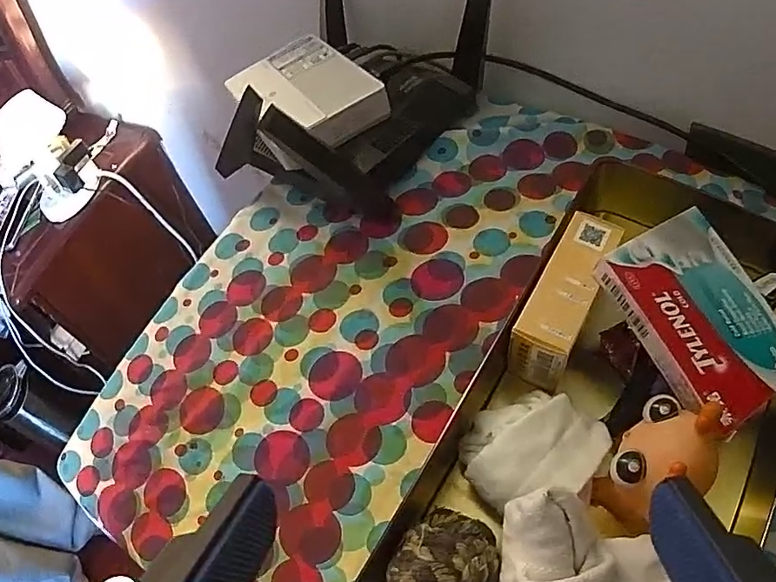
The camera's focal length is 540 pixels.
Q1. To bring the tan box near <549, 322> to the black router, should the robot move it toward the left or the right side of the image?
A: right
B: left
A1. B

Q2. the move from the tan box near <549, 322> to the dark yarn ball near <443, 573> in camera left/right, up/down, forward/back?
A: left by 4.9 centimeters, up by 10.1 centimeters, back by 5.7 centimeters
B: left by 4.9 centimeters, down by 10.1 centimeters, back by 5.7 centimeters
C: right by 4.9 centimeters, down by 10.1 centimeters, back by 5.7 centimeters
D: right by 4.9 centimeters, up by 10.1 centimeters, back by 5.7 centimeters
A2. B

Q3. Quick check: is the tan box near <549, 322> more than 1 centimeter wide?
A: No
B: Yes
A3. B

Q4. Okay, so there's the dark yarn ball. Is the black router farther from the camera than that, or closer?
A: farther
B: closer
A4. A

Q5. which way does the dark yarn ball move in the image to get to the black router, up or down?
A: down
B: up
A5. B

